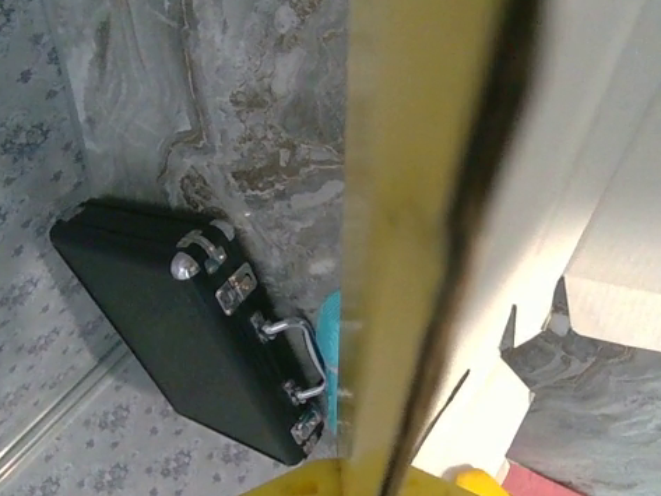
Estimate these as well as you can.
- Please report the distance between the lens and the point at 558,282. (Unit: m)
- 0.262 m
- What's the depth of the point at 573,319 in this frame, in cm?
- 26.2 cm
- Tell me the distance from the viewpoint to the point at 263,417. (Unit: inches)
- 20.5 in
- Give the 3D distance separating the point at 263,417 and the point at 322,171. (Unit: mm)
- 275 mm
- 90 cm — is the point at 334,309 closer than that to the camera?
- yes
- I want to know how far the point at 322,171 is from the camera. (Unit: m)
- 0.355 m
